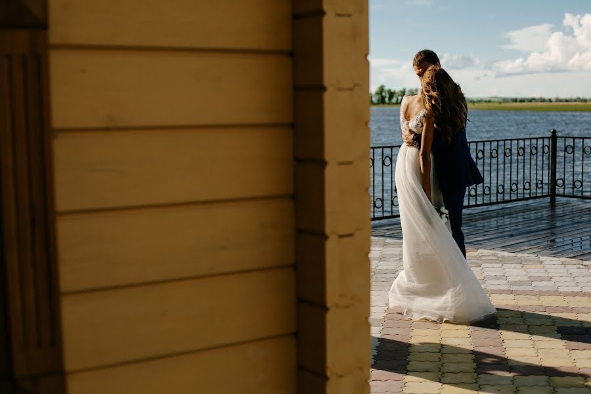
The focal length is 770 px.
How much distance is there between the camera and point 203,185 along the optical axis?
2.17m

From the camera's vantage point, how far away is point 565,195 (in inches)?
517

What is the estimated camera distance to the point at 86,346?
2035 mm

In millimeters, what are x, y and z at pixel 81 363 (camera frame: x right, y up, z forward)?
(-563, -437, 2033)

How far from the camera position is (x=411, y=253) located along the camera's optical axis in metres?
5.88

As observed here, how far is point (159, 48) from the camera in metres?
2.07

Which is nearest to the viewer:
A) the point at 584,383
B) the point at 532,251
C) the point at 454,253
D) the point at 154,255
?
the point at 154,255

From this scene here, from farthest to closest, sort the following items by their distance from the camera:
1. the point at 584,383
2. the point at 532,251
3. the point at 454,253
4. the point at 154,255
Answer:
the point at 532,251 → the point at 454,253 → the point at 584,383 → the point at 154,255

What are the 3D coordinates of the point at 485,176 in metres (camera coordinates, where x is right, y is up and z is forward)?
(8.92, 0.94, 36.28)

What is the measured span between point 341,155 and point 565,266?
20.6 feet

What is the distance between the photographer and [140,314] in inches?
83.0

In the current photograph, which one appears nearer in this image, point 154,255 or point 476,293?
point 154,255

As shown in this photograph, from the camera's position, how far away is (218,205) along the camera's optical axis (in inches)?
86.8

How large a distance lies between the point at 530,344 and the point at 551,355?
0.25m

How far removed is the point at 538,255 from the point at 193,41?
276 inches

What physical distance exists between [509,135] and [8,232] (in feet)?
231

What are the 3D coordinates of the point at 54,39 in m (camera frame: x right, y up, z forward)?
(-0.60, 0.39, 1.92)

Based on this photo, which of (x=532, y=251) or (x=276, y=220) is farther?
(x=532, y=251)

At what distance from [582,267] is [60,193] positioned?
6.86 metres

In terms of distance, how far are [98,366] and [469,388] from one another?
2931mm

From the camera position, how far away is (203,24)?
2.12 metres

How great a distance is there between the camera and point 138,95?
2049 mm
